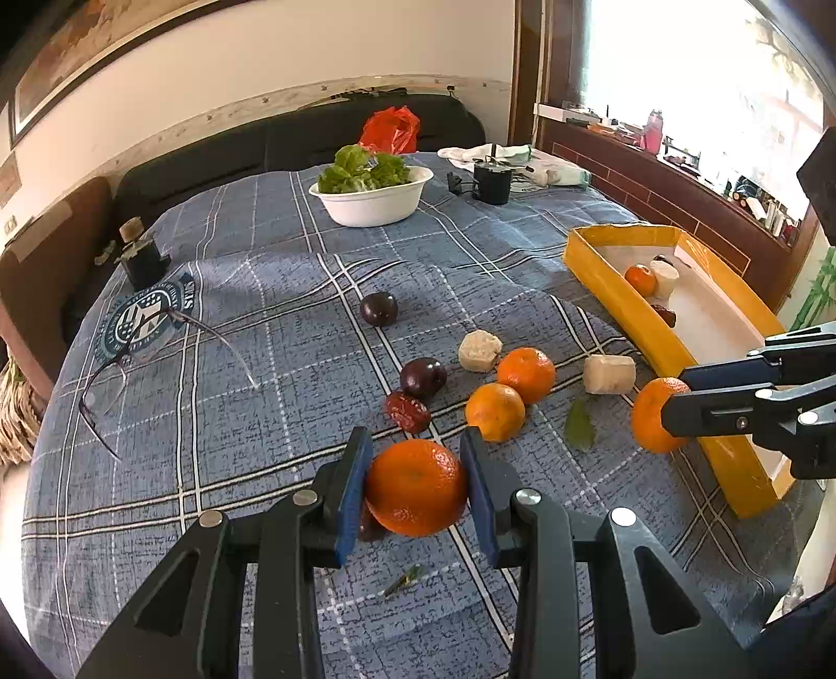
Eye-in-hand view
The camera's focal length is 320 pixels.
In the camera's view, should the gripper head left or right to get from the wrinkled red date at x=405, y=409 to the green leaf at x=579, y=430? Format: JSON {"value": "right"}
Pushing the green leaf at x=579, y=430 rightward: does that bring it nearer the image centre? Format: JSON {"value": "no"}
